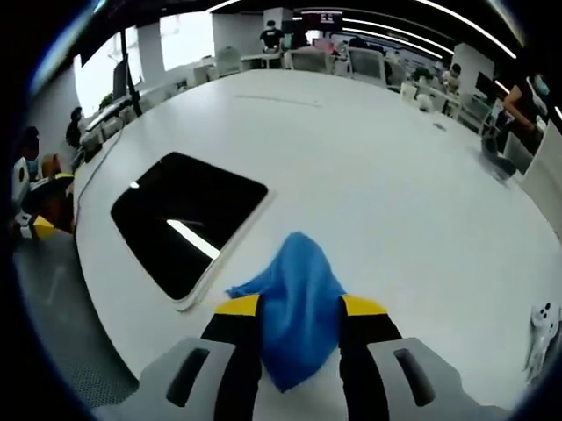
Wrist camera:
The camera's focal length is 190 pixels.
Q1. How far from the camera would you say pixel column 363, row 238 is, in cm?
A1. 16.9 centimetres

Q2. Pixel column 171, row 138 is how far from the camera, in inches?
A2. 12.1 inches

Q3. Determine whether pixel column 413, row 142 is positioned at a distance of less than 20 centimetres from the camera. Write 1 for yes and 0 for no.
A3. 0

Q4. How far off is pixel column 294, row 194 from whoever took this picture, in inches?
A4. 8.0 inches

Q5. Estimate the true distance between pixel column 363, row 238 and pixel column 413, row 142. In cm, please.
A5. 29.7 centimetres

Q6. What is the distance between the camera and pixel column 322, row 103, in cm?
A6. 41.3 centimetres

